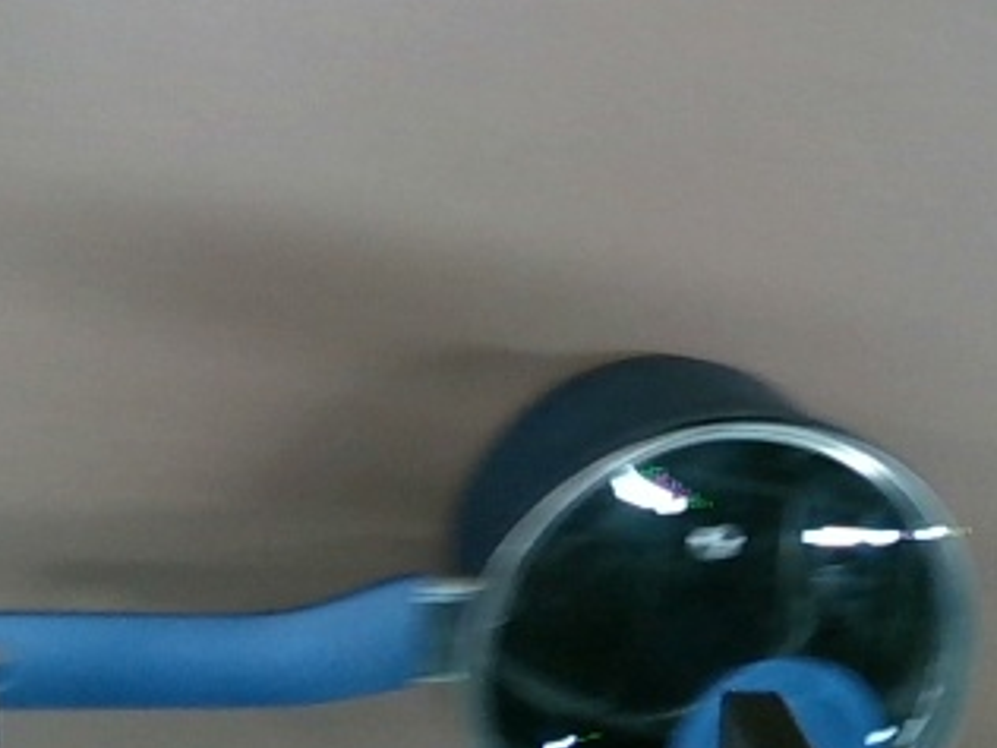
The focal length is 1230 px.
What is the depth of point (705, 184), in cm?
45.0
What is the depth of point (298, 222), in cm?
43.5
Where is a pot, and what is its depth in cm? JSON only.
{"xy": [594, 424], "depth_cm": 41.0}
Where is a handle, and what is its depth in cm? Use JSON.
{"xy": [149, 654], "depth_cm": 35.5}
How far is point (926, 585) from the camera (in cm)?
39.5
